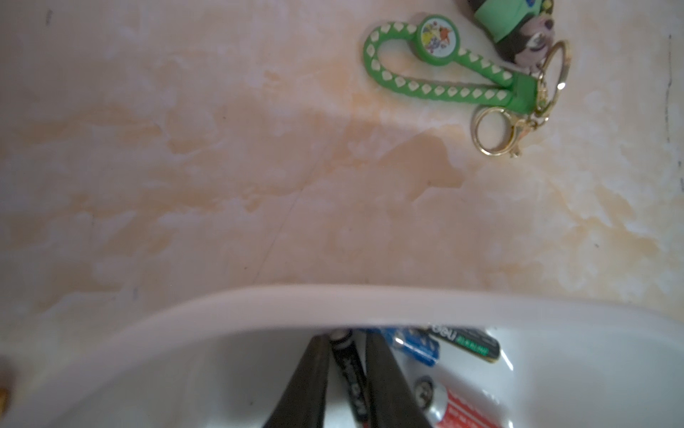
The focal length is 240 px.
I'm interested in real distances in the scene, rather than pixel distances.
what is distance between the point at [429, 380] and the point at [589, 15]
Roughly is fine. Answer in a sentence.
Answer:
A string stretched from the point at [429, 380] to the point at [589, 15] would measure 209 millimeters.
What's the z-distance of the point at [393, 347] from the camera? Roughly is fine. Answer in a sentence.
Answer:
From the lens, the point at [393, 347] is about 99 millimeters away.
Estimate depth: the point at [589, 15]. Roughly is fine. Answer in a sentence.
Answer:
The distance from the camera to the point at [589, 15] is 141 millimeters.
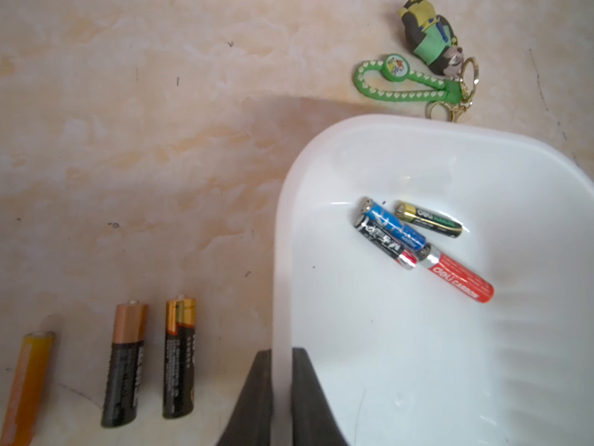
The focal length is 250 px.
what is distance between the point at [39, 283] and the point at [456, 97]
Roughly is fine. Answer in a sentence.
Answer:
A string stretched from the point at [39, 283] to the point at [456, 97] would measure 298 millimeters.
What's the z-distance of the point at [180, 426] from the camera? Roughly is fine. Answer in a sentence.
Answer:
From the lens, the point at [180, 426] is about 120 millimeters away.
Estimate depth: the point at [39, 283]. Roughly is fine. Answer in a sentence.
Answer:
The distance from the camera to the point at [39, 283] is 117 millimeters.
